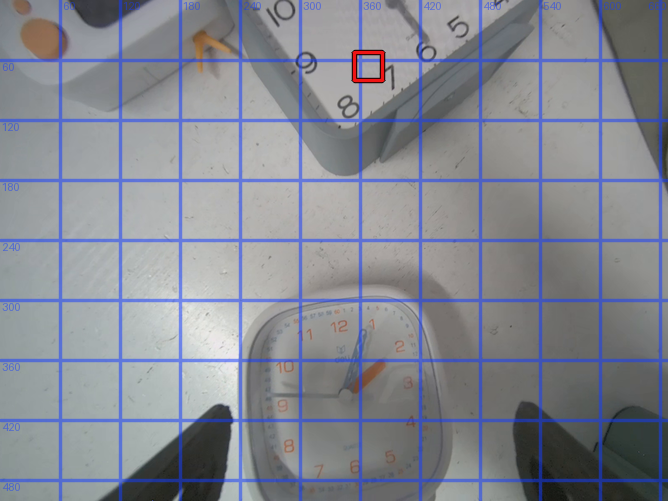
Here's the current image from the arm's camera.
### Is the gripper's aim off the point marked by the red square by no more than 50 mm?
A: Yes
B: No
B

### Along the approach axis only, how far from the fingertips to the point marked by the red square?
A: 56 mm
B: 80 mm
B

